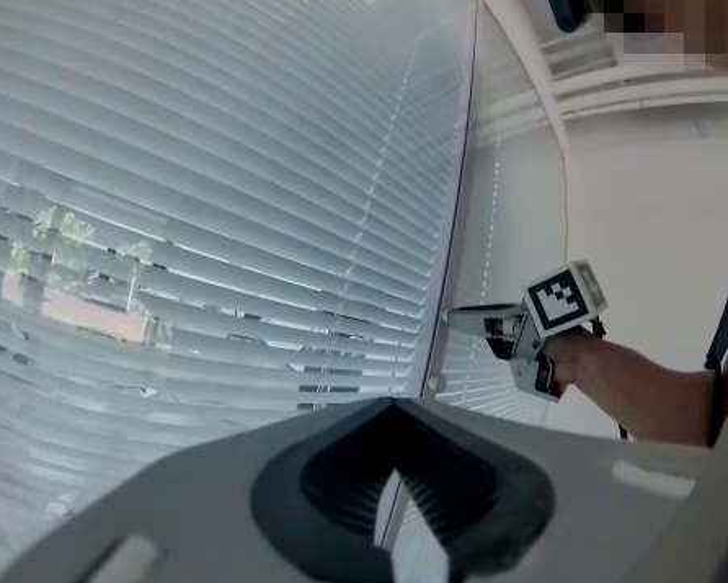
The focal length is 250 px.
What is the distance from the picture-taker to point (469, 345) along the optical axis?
0.48m

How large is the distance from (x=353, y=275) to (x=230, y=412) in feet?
0.67

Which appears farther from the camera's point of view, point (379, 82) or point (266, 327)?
point (379, 82)

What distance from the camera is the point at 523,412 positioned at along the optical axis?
0.75 metres

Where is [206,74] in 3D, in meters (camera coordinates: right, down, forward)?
(-0.165, -0.212, 0.175)

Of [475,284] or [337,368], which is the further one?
[475,284]

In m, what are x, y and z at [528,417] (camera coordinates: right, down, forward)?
(0.629, 0.510, 0.796)

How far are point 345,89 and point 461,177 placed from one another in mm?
276

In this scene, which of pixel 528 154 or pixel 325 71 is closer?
pixel 325 71

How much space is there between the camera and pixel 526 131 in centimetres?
70.3

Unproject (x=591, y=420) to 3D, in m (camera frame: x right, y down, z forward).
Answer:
(1.061, 0.649, 0.827)

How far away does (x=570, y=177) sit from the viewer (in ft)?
3.83

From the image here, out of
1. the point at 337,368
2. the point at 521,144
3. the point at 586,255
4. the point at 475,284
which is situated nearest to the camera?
the point at 337,368

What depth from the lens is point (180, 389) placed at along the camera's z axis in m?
0.20

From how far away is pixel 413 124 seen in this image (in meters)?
0.35

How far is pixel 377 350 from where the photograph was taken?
336mm

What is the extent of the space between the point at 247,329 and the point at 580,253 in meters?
1.56

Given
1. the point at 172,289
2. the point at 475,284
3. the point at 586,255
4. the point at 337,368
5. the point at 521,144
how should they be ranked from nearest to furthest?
the point at 172,289
the point at 337,368
the point at 475,284
the point at 521,144
the point at 586,255

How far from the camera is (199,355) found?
0.683ft

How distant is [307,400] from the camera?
0.910ft

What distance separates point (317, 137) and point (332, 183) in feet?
0.19

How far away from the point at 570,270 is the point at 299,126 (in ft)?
1.12

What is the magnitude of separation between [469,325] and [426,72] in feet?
1.57
